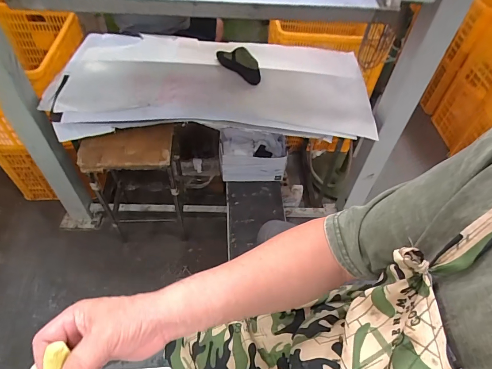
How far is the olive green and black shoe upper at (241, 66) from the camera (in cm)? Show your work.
Endpoints: (216, 52), (260, 81)
Physical size ≈ 20.4 cm
Size in the image = √((260 − 216)² + (81 − 52)²) = 53 px
Focal length ≈ 320 px
Depth = focal length × physical size / size in the image = 320 × 20.4 / 53 = 123.2 cm
